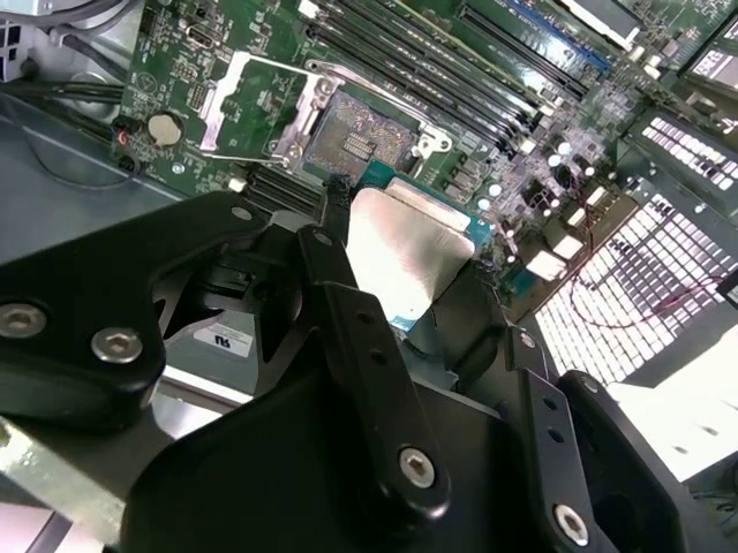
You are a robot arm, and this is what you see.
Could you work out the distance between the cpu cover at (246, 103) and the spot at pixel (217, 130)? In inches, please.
1.8 in.
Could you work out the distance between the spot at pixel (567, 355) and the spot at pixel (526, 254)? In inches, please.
3.0 in.
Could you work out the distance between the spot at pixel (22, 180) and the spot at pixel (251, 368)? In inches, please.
6.7 in.
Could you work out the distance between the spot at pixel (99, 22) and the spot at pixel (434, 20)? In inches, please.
7.8 in.
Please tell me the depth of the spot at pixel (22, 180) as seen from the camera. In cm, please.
25.6 cm.
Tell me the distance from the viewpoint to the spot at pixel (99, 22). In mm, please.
271 mm.
